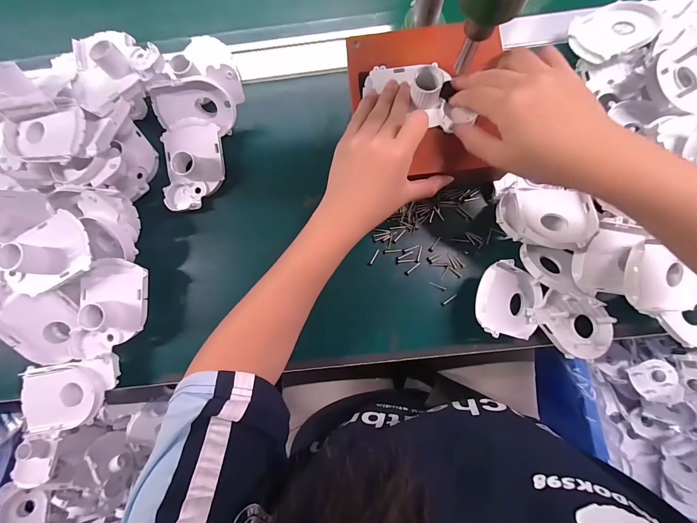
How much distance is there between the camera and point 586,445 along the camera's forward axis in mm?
483

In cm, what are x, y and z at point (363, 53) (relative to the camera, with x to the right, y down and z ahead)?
(1.5, -20.5, 30.7)

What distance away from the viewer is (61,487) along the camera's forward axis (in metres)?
0.54

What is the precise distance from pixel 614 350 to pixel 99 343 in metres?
0.91

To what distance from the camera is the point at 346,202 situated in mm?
270

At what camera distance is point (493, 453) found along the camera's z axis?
0.22 meters

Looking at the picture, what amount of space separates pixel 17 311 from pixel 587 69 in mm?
671

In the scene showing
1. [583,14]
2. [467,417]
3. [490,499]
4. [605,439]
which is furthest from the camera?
[605,439]

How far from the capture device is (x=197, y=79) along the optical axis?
33.4 cm

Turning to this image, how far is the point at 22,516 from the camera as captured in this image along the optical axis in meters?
0.51

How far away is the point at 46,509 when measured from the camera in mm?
523

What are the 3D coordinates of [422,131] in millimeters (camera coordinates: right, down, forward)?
(62, -108, 259)

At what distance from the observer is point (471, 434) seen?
244 millimetres

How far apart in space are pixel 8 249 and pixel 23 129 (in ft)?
0.46

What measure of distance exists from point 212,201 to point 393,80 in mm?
238

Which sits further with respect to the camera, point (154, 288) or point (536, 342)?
point (154, 288)

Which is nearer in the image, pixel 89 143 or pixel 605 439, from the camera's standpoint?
pixel 89 143

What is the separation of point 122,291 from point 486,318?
36.9 centimetres

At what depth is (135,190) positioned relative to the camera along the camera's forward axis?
358 mm

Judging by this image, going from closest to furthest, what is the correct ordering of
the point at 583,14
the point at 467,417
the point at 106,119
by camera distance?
the point at 467,417
the point at 106,119
the point at 583,14

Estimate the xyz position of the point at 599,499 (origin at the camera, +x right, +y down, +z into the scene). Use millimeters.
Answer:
(144, 136, 178)

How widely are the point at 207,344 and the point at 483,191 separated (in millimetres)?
335

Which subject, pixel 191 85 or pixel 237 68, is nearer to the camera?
pixel 191 85
